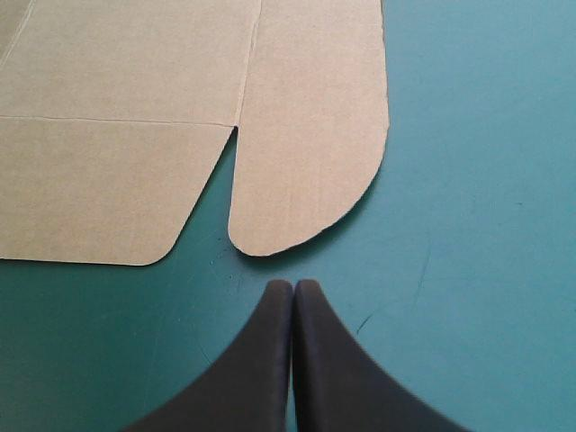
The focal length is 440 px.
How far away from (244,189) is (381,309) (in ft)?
0.35

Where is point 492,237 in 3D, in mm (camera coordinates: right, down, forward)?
(114, 23, 248)

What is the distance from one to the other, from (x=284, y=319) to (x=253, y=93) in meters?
0.23

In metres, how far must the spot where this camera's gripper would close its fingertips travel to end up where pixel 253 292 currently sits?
0.12

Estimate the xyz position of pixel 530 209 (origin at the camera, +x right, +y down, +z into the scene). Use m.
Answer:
(0.138, 0.008, 0.254)

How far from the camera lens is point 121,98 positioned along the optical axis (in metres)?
0.31

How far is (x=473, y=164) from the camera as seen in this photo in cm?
27.0

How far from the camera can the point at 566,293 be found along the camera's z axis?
23.2 centimetres

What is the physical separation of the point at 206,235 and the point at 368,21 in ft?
0.65

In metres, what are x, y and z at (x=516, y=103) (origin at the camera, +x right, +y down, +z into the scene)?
(0.147, -0.058, 0.288)

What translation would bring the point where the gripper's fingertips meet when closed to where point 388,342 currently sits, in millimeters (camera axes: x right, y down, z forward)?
(50, 42, 104)

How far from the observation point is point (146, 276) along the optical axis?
0.25 metres

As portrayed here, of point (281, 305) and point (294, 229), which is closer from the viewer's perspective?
point (281, 305)

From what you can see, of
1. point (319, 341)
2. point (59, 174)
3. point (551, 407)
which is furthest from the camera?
point (59, 174)

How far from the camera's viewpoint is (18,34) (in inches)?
13.68

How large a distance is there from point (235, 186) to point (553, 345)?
0.19m

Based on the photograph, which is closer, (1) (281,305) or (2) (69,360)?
(1) (281,305)

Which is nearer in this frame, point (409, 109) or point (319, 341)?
point (319, 341)

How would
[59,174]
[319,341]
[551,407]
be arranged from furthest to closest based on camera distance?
[59,174] → [551,407] → [319,341]

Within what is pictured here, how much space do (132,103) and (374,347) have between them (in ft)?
0.73

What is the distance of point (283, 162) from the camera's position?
10.98 inches

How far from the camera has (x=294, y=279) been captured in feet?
0.80

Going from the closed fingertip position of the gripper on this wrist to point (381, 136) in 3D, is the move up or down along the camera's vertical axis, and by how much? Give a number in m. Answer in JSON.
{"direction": "up", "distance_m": 0.069}

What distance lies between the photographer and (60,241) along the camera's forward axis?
0.869 feet

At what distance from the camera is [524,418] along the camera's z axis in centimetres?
20.7

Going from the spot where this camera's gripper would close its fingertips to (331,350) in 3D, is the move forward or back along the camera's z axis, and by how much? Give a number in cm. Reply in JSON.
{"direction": "back", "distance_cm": 3.9}

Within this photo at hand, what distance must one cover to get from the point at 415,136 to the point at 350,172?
4.9 cm
